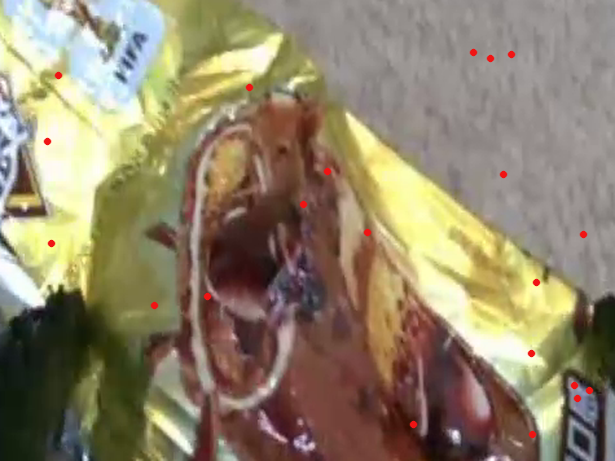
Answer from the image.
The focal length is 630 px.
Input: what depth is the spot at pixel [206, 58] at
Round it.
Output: roughly 14 cm
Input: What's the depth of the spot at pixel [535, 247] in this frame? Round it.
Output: roughly 16 cm
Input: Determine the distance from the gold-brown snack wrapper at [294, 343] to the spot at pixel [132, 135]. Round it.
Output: roughly 5 cm
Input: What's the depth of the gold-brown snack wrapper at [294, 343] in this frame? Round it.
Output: roughly 12 cm
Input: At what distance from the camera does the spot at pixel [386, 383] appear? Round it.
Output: roughly 12 cm
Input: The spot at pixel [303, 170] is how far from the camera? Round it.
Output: roughly 13 cm
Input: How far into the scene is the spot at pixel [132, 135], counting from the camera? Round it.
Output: roughly 13 cm
